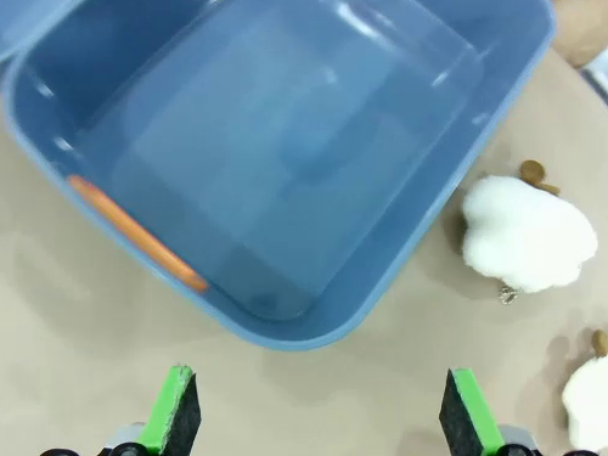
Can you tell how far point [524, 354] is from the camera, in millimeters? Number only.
278
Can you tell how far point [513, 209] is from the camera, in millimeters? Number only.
251
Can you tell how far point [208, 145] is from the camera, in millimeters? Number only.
275
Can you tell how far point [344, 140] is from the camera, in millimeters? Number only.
286
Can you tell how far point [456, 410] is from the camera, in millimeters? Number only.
127
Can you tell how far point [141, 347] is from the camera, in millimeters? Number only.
249
